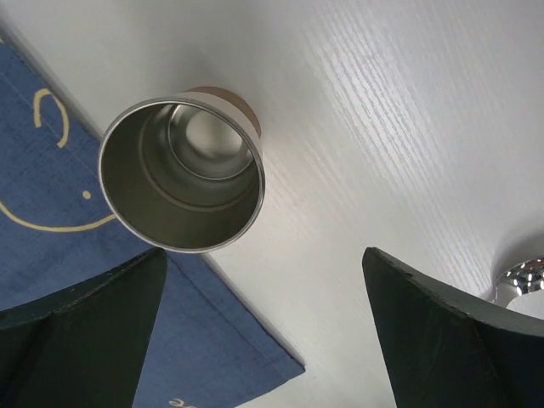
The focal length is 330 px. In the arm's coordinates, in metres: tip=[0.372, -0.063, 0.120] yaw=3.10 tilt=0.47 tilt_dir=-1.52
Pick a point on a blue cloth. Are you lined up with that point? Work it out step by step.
Blue cloth: at (212, 357)
Where the gripper would land: (271, 180)
Gap right in the image ≈ -0.055 m
Gap up in the image ≈ -0.184 m
Image right, in the arm's axes = (cos(yaw), sin(yaw)) = (cos(3.10), sin(3.10)) = (-0.999, 0.042)
Image up, in the arm's axes = (-sin(yaw), cos(yaw)) = (-0.042, -0.999)
Move = gap right × image right + gap up × image up = -0.055 × (-0.999, 0.042) + (-0.184) × (-0.042, -0.999) = (0.063, 0.182) m
Target = tip + move = (0.372, -0.063) + (0.063, 0.182) = (0.435, 0.119) m
Distance to move = √(0.063² + 0.182²) = 0.193 m
Lined up (within 0.02 m)? 0.193 ≥ 0.02, so no
